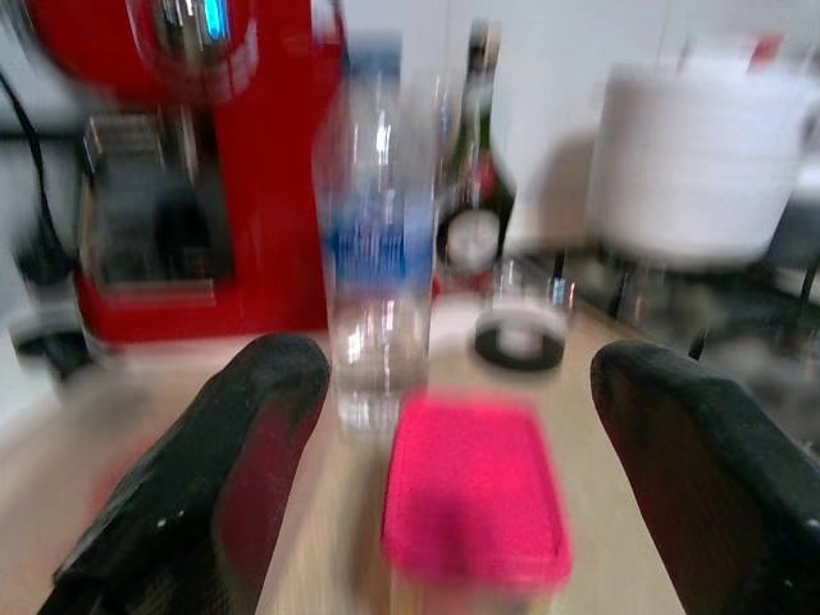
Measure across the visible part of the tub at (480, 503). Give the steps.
Physical size ~ 6.4 cm
Edges: (385, 503), (561, 503)
Apparent size = 561 - 385 = 176 px
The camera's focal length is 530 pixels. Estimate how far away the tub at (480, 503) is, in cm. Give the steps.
Distance = focal length * physical size / apparent size = 530 * 6.4 / 176 = 19.3 cm
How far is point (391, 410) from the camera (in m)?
0.303
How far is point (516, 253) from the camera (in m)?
0.595
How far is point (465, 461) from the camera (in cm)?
20.7
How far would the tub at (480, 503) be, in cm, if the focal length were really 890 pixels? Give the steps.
Distance = focal length * physical size / apparent size = 890 * 6.4 / 176 = 32.4 cm
